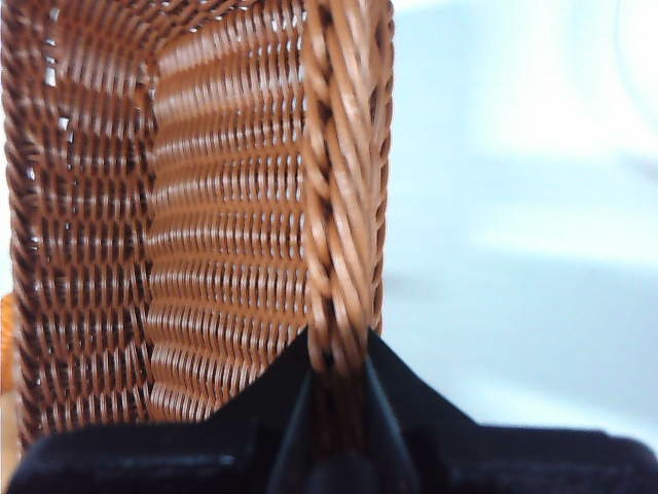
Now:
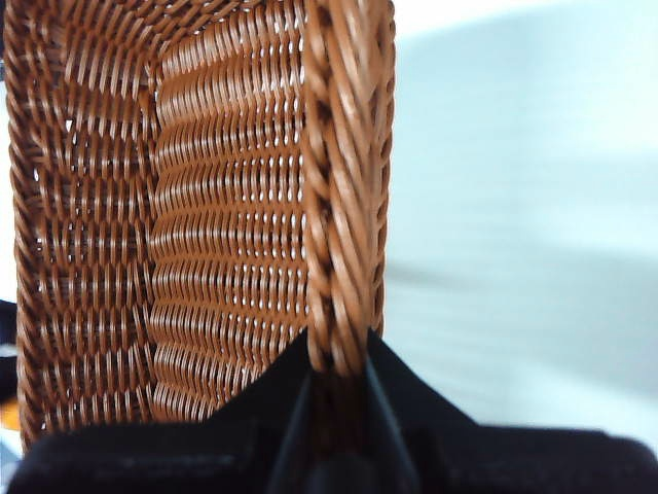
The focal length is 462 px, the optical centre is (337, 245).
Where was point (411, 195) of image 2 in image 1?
hidden
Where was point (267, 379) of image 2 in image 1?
on the gripper
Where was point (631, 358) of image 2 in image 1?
[513, 347]
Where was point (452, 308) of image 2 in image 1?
hidden
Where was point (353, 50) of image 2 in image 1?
moved
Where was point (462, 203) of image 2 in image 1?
hidden
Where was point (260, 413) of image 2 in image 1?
on the gripper
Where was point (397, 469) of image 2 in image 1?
on the gripper
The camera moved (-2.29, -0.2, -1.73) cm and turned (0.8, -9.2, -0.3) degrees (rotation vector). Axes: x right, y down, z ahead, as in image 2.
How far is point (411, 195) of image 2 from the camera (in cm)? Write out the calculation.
Same point in image 1: hidden, so can't triangulate
Depth ≈ 32.1 cm
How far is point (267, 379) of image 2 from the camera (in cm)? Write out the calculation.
Same point in image 1: it moves with the camera, so can't triangulate
Depth ≈ 9.6 cm
